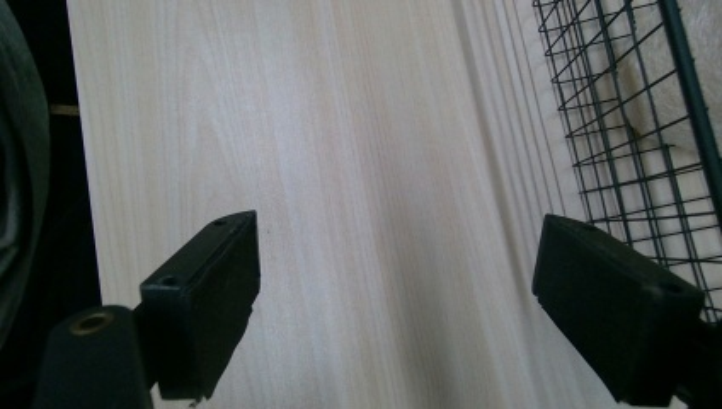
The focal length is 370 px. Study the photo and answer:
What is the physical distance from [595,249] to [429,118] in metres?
0.119

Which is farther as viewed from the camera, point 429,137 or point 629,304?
point 429,137

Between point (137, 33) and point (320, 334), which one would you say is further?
point (137, 33)

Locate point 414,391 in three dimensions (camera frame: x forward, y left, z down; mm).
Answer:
(171, -25, 87)

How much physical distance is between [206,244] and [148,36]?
0.179m

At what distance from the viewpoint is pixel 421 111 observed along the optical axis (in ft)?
0.592

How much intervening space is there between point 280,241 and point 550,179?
0.433ft

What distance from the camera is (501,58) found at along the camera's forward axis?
178mm

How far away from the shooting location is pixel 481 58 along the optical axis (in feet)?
0.588

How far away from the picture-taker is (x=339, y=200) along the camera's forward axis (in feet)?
0.596

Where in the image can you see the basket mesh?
(630,128)

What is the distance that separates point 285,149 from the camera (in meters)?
0.187

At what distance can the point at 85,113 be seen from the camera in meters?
0.200

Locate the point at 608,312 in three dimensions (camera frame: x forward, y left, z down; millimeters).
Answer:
(70, -47, 21)

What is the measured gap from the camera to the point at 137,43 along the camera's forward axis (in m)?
0.201

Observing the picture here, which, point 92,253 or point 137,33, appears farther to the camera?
point 92,253

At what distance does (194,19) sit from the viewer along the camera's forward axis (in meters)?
0.198

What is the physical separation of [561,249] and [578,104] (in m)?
0.119
